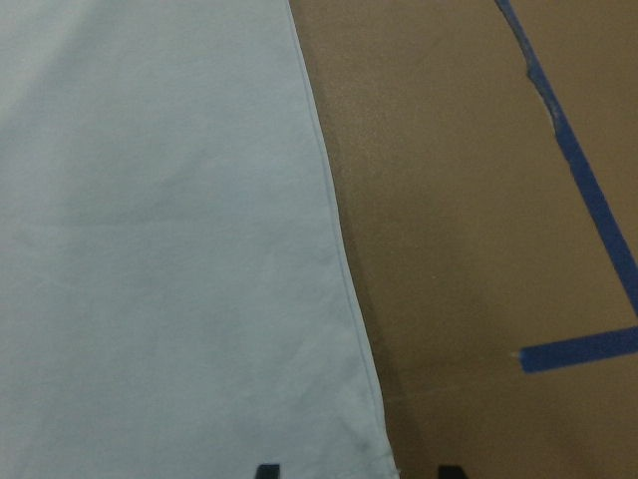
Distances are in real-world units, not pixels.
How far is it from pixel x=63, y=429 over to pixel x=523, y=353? 182 mm
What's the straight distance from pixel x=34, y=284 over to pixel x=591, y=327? 236 mm
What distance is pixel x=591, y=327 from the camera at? 190 mm
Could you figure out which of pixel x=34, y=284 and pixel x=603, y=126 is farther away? pixel x=603, y=126
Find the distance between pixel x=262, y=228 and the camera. 209 mm
